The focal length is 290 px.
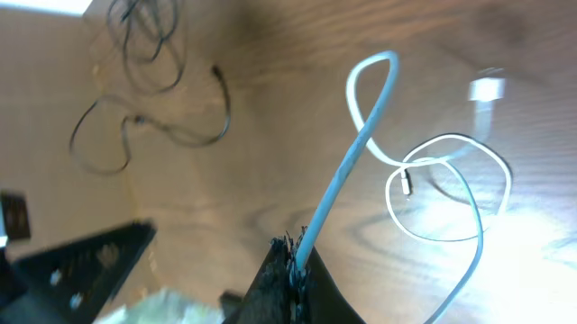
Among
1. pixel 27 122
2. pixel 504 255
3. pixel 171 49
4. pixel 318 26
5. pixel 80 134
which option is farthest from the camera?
pixel 80 134

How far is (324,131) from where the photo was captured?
1.247ft

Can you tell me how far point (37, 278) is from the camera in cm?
18.6

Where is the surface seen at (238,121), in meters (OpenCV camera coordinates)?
(-0.078, -0.065, 0.480)

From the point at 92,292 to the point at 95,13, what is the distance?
783 millimetres

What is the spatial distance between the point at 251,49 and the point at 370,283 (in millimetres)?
365

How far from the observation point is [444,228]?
0.31 m

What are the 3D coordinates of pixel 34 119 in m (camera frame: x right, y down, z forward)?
(-0.596, -0.098, 0.687)

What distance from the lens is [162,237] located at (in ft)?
2.55

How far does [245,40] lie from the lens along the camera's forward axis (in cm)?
43.0

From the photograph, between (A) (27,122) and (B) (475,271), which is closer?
(B) (475,271)

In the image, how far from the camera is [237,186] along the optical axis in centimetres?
52.1

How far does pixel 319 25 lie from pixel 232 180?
0.980 feet

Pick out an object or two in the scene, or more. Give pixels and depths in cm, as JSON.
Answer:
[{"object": "white plug", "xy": [487, 89], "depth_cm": 26.0}]

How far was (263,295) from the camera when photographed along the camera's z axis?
0.198 ft

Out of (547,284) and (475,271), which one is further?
(475,271)

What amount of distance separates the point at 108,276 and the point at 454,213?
31.8 cm

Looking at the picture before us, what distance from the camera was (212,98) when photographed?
0.51 meters
